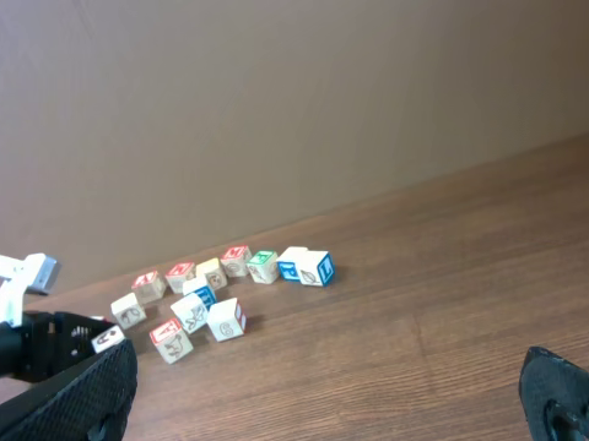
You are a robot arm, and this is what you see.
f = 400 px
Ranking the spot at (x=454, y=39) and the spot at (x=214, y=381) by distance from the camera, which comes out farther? the spot at (x=454, y=39)
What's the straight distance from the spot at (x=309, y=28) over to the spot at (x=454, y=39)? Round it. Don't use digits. twenty centimetres
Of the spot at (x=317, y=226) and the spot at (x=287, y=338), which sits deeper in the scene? the spot at (x=317, y=226)
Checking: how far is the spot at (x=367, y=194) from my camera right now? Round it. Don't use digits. sixty-two centimetres
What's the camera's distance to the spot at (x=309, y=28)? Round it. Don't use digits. fifty-three centimetres
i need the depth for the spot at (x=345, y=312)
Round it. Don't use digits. forty centimetres
